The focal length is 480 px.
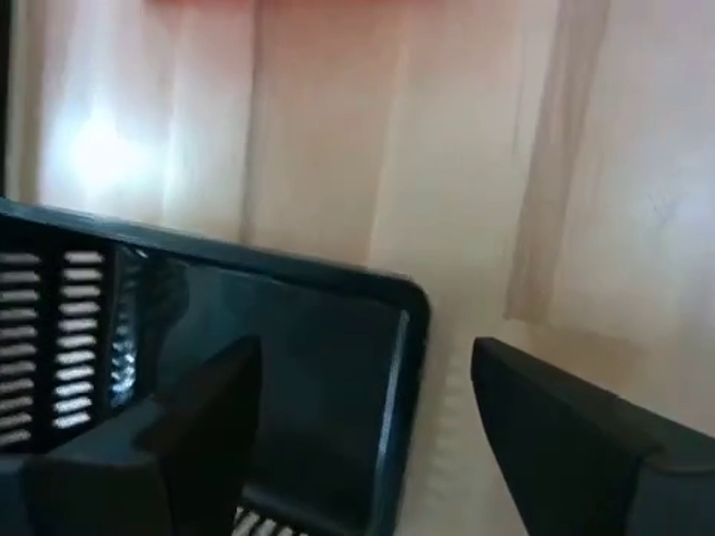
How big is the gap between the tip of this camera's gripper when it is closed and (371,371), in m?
0.06

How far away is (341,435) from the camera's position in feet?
0.56

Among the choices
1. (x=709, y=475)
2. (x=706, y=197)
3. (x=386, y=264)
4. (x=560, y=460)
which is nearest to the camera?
(x=709, y=475)

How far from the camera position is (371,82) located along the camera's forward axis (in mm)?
158

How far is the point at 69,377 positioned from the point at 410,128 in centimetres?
17.0

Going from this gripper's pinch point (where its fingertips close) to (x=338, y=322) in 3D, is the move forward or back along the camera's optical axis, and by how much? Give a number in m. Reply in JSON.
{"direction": "forward", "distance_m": 0.057}

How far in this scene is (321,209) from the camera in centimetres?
16.7

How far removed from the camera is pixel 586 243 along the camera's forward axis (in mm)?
140

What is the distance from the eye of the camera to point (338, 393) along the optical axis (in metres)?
0.17

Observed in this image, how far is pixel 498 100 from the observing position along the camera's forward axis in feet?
0.48

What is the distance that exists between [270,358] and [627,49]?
146 mm

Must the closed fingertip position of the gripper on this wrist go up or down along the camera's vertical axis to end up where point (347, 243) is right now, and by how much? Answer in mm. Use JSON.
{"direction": "up", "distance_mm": 28}

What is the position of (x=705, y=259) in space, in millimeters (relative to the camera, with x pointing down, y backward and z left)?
(-2, -131, -90)

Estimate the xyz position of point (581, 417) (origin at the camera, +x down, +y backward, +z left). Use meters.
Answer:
(0.021, -0.070, -0.032)

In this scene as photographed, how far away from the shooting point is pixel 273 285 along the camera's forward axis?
0.17 meters

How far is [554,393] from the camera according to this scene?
0.254 feet

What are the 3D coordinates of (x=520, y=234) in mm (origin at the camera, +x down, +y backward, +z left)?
(-10, -146, -48)

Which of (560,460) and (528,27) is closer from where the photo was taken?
(560,460)

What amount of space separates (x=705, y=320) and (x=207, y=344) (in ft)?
0.53

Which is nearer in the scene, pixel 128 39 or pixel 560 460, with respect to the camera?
pixel 560 460

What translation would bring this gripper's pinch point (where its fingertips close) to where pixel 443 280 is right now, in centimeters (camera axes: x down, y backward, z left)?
(-1.6, -4.5, -2.4)

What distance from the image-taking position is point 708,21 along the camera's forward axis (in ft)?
0.42

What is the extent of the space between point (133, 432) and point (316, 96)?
0.434ft

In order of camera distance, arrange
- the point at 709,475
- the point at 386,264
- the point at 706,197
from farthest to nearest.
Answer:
the point at 386,264 > the point at 706,197 > the point at 709,475

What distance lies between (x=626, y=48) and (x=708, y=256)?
0.194ft

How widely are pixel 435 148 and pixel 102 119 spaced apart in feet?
0.47

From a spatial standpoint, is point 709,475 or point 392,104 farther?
point 392,104
